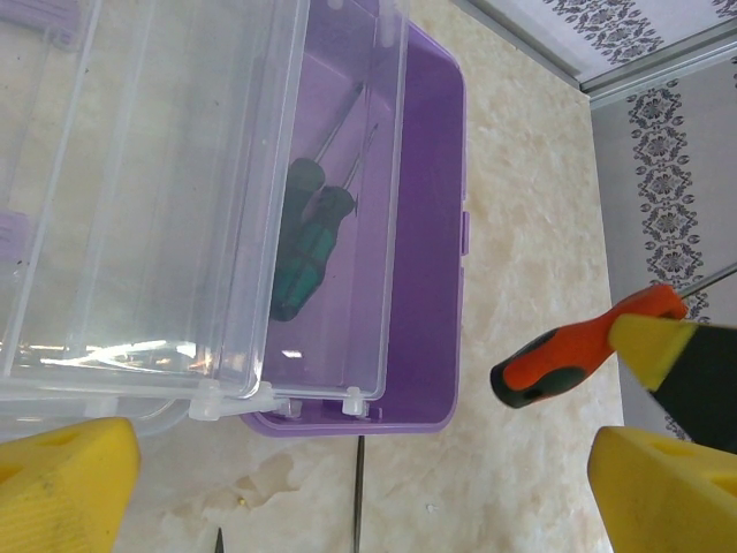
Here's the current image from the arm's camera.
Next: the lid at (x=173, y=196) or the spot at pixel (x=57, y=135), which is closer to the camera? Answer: The spot at pixel (x=57, y=135) is closest.
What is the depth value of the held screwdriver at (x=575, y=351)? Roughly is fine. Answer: Close to 23 cm.
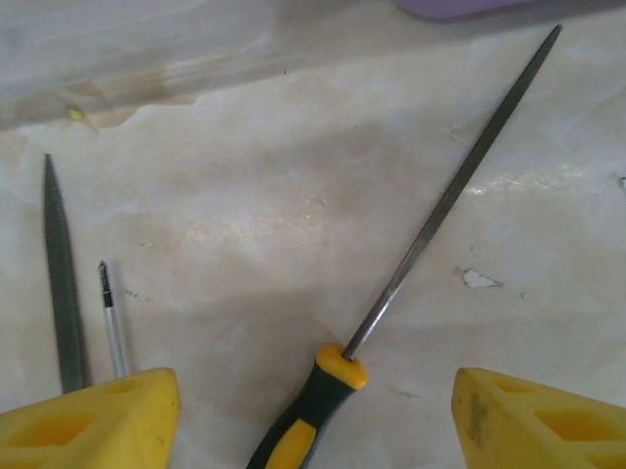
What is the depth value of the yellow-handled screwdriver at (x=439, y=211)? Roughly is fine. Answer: Close to 12 cm.
